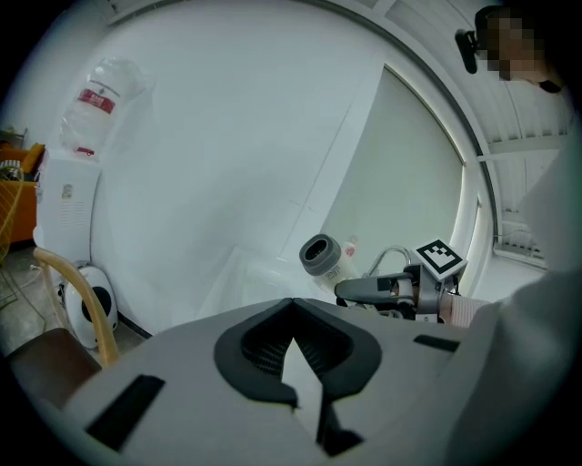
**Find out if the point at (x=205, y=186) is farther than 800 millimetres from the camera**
No.

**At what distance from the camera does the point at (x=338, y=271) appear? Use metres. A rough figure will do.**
0.20 metres.

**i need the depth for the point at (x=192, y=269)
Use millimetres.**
434 millimetres.

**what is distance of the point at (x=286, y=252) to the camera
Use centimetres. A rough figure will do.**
48 centimetres.

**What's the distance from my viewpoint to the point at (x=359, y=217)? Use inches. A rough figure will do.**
26 inches.

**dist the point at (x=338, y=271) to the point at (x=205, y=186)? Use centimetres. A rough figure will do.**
47 centimetres.

